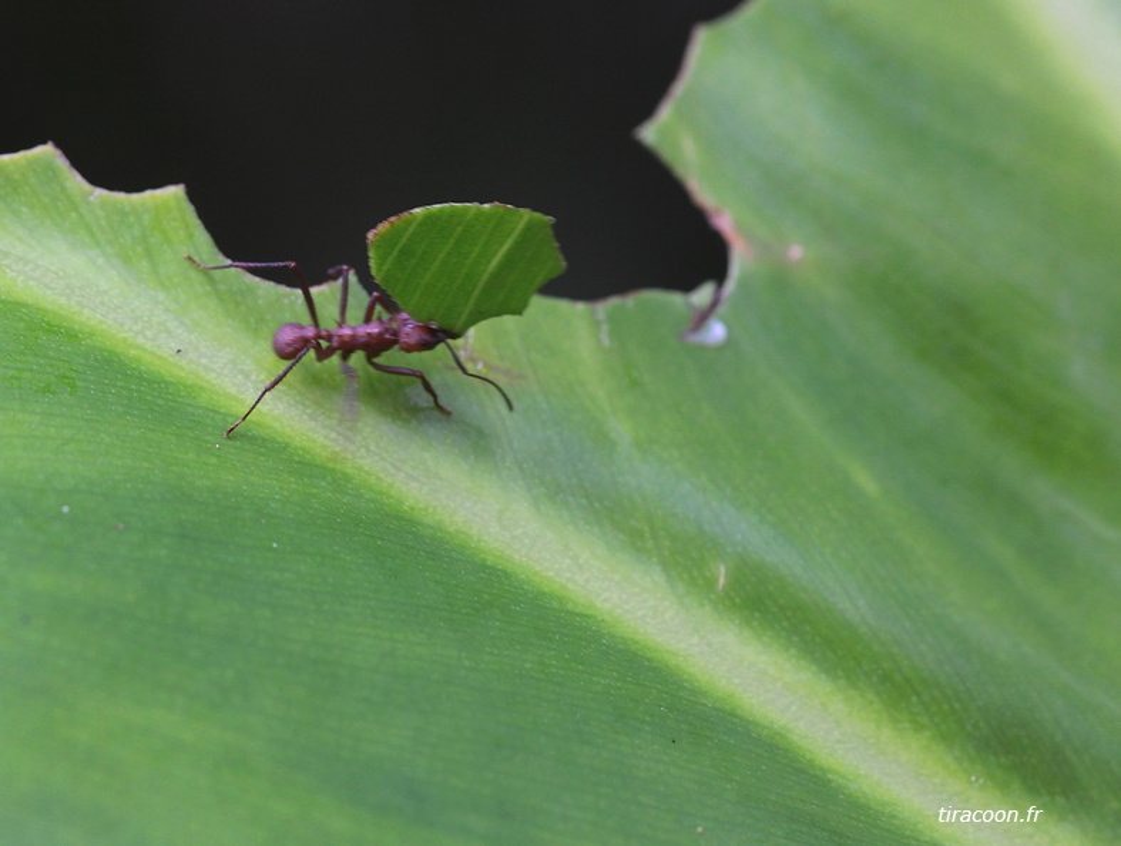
Say the depth of pixel column 648, row 496. Answer: Looking through the camera, pixel column 648, row 496 is about 2.4 inches away.
From where this photo was taken, how far away is the cut leaf fragment at column 463, row 261? Answer: Along the camera's viewing axis, the cut leaf fragment at column 463, row 261 is 2.4 inches out.
If you stretched a string from the red ant at column 351, row 335 straight to the cut leaf fragment at column 463, row 261, how long would it be? Answer: The direct distance between the red ant at column 351, row 335 and the cut leaf fragment at column 463, row 261 works out to 0.3 inches.
How much distance separates the camera from pixel column 768, row 638? Answer: From the lens, pixel column 768, row 638 is about 2.3 inches away.
Tell me the distance between the camera and the red ant at column 351, row 335. Answer: The camera is separated from the red ant at column 351, row 335 by 2.5 inches.
